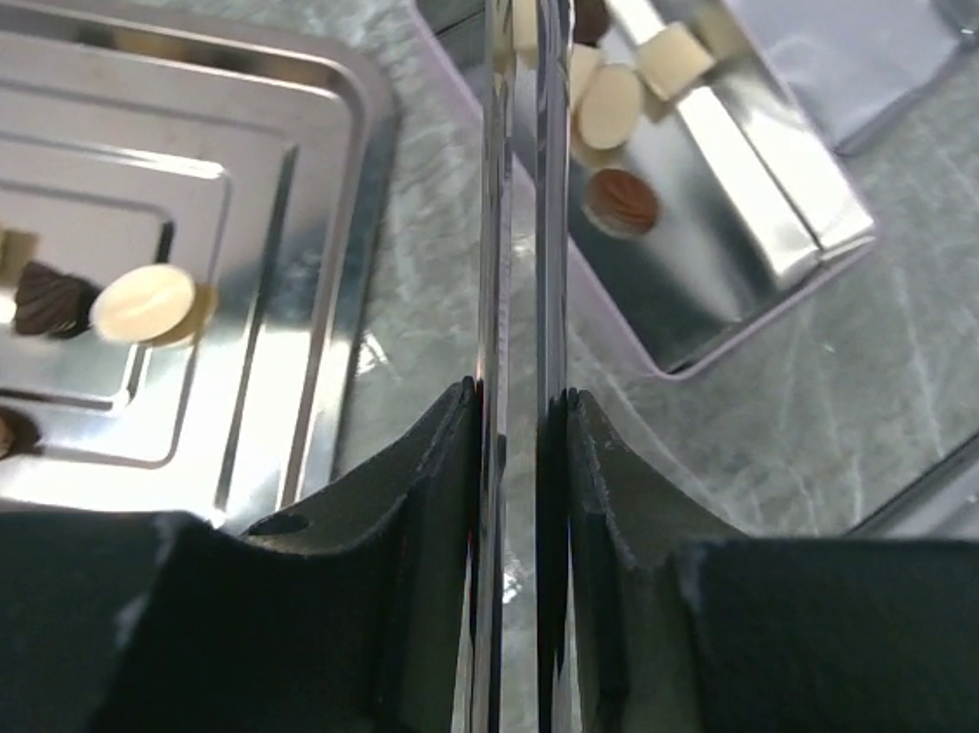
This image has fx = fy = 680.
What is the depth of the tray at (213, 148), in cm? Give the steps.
Real size ≈ 13.9 cm
Edge pixels: (38, 245), (365, 281)
Size in the image = sqrt((365 - 38)^2 + (281 - 245)^2) = 329 px
Depth = focal length * real size / size in the image = 680 * 13.9 / 329 = 28.7 cm
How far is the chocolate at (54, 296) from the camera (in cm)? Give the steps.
Real size ≈ 2.5 cm
Edge pixels: (45, 335), (60, 272)
Size in the image = sqrt((60 - 45)^2 + (335 - 272)^2) = 65 px
Depth = focal length * real size / size in the image = 680 * 2.5 / 65 = 26.2 cm
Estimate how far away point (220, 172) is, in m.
0.297
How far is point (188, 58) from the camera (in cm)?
30.0
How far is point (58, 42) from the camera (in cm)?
29.5
